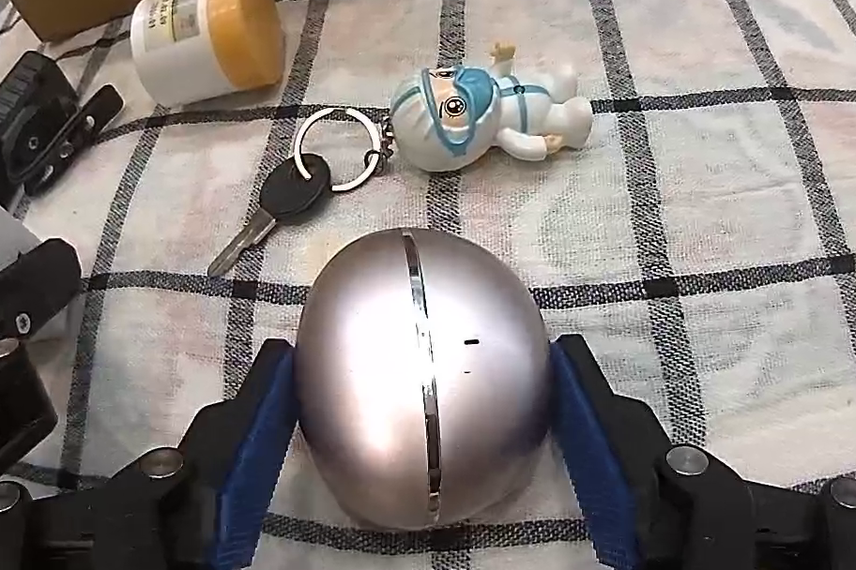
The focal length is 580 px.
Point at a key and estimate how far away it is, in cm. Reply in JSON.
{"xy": [289, 197], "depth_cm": 15.5}
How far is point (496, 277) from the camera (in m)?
0.114
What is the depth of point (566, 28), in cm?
17.9
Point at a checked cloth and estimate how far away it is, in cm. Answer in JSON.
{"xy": [852, 227], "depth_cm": 12.7}
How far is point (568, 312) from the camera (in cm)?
13.1
